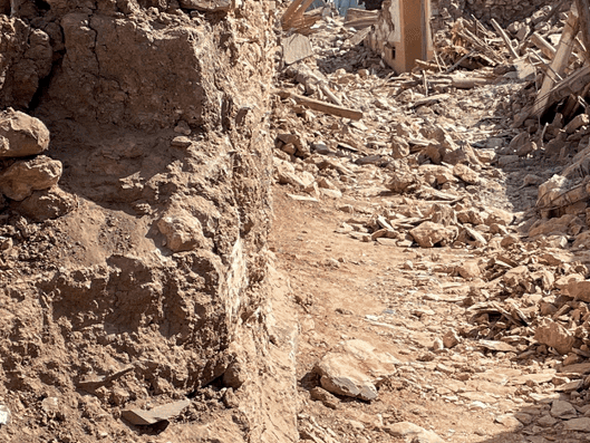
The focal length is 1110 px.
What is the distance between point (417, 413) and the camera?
5507mm

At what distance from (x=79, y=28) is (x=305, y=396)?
210 cm

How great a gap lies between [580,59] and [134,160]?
9.79m

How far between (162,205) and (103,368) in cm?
54

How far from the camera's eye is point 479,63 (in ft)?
58.0

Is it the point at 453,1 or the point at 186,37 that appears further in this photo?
the point at 453,1

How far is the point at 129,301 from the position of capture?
3489 mm

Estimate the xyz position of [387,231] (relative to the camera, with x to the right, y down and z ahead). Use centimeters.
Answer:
(73, 8, 874)

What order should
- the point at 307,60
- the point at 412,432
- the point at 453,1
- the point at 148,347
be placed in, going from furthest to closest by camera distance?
the point at 453,1 > the point at 307,60 > the point at 412,432 > the point at 148,347

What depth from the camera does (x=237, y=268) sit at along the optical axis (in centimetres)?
392

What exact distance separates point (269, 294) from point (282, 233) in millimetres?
2903

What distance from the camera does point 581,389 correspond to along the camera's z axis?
5946 millimetres

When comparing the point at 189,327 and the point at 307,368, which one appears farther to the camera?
the point at 307,368

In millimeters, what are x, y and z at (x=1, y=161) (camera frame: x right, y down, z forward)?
(-843, -179, 3480)

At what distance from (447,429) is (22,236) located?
266 centimetres

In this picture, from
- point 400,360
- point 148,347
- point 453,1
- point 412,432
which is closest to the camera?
point 148,347

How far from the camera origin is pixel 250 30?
14.9 ft

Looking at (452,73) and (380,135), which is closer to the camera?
(380,135)

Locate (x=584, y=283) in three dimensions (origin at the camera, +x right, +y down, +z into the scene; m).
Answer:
(1.79, 0.39, 6.73)

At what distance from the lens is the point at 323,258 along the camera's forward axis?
303 inches

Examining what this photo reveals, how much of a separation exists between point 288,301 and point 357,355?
469 mm

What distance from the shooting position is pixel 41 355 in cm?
331

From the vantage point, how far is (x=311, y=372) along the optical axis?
215 inches
